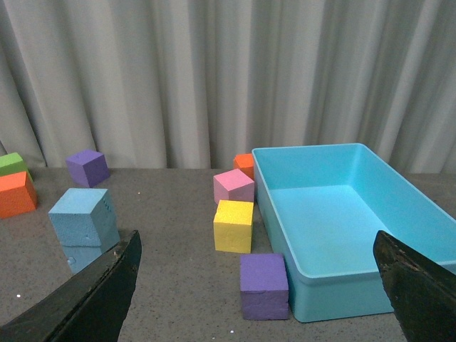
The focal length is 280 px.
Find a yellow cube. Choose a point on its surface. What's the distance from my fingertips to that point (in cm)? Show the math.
Where the fingertips would meet: at (250, 238), depth ≈ 10.0 cm
Yellow cube: at (233, 220), depth ≈ 43.9 cm
Ahead = object depth - fingertip depth = 43.9 - 10.0 = 33.9 cm
Right of the fingertips ≈ 0.0 cm
Down from the fingertips ≈ 4.9 cm
Distance = sqrt(ahead^2 + right^2 + down^2) = sqrt(33.9^2 + 0.0^2 + 4.9^2) = 34.3 cm
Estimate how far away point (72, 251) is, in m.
0.407
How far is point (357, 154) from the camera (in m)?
0.600
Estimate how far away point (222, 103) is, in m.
0.680
